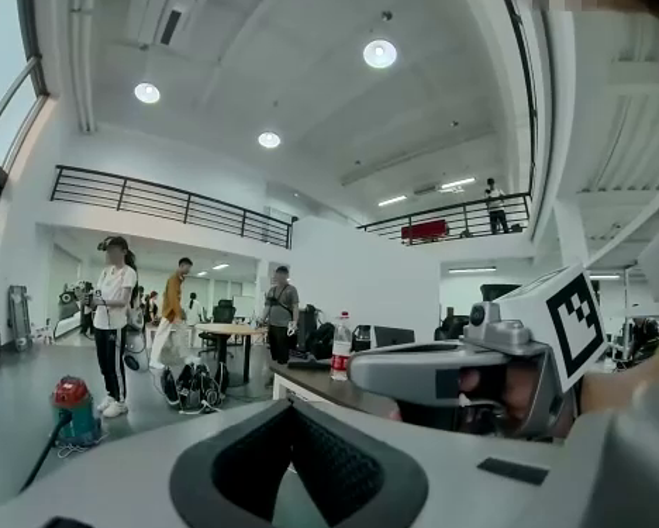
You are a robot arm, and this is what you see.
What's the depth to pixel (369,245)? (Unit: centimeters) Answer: 445.3 cm
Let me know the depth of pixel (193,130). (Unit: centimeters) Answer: 431.7 cm
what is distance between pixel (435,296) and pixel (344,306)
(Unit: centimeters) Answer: 190.2 cm
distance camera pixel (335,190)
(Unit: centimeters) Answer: 760.6 cm
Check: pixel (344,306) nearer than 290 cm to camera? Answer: No
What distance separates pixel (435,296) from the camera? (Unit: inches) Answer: 135.6 in
